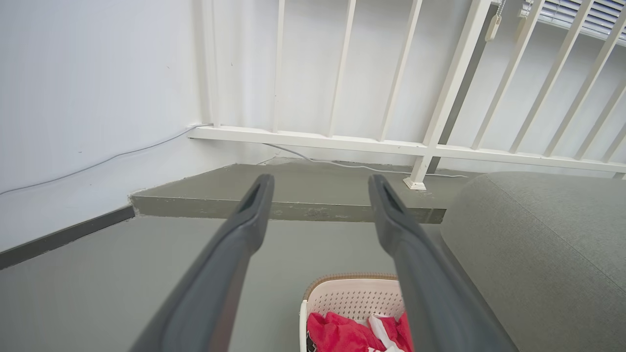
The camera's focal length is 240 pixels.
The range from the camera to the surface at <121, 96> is 59.5 centimetres.
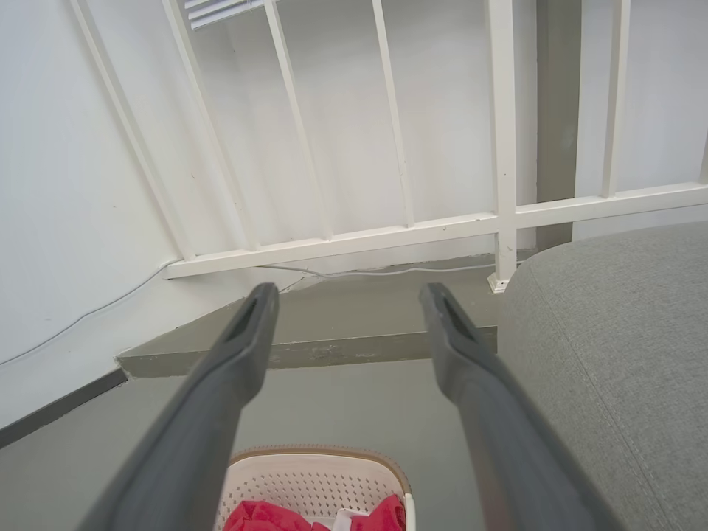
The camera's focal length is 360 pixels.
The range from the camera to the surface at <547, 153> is 91.5 centimetres.
